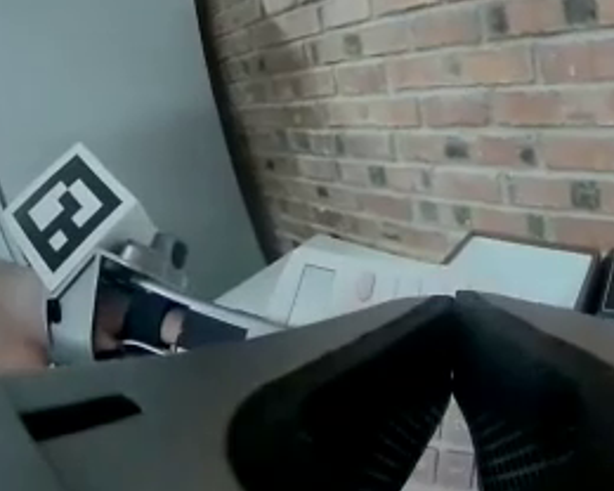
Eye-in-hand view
quick check: pixel (x=468, y=10) or pixel (x=152, y=211) closer to cam?
Pixel (x=468, y=10) is nearer the lens.
how far is it pixel (x=468, y=10) to pixel (x=452, y=17)
[meters]
My estimate is 0.027 m.
How far from the camera would you say pixel (x=452, y=17) is? [meters]
About 0.366 m from the camera.
